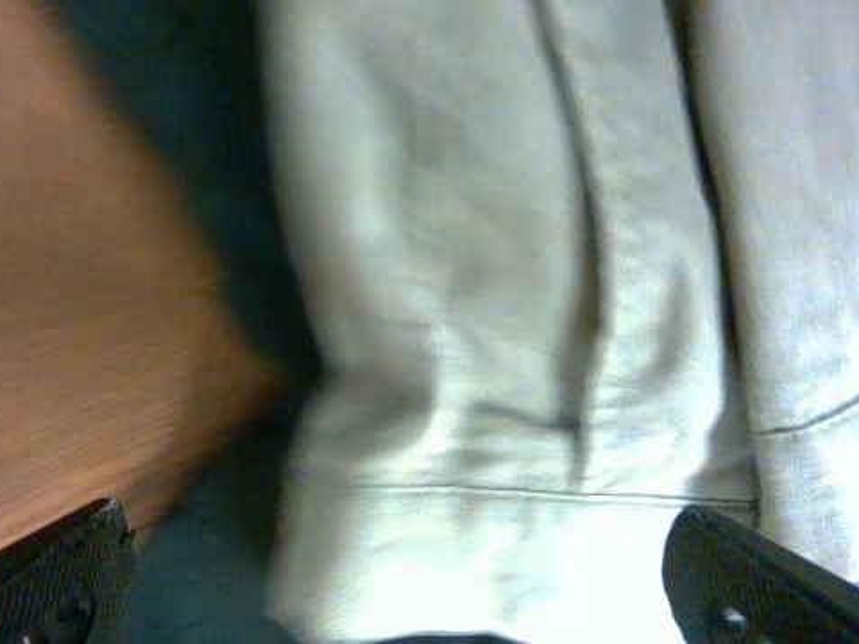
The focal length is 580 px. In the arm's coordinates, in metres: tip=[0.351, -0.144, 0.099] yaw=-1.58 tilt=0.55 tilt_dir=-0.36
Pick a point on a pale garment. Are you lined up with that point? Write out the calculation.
Pale garment: at (548, 322)
Spot straight below the gripper: (341, 454)
Gap right in the picture ≈ 0.070 m
Gap up in the picture ≈ 0.042 m
Picture right, in the arm's axes = (cos(yaw), sin(yaw)) = (cos(-1.58), sin(-1.58)) = (-0.009, -1.000)
Picture up, in the arm's axes = (-sin(yaw), cos(yaw)) = (1.000, -0.009)
Move = gap right × picture right + gap up × picture up = 0.070 × (-0.009, -1.000) + 0.042 × (1.000, -0.009) = (0.041, -0.070) m
Goal = tip + move = (0.351, -0.144) + (0.041, -0.070) = (0.392, -0.214) m
Length of the move = √(0.041² + (-0.070)²) = 0.081 m
Lined up (within 0.02 m)? 0.081 ≥ 0.02, so no
